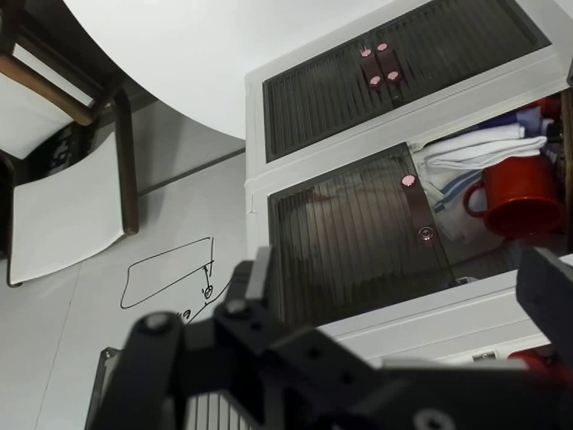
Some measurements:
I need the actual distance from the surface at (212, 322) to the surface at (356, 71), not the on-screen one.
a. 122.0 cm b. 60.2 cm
b
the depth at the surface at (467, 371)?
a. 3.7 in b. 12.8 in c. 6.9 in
a
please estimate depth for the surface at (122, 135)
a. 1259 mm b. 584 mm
a
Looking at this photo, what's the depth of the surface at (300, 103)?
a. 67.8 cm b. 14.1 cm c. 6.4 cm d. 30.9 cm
a
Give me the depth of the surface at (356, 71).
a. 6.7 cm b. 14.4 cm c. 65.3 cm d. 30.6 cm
c
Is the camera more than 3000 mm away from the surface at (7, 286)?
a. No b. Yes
a
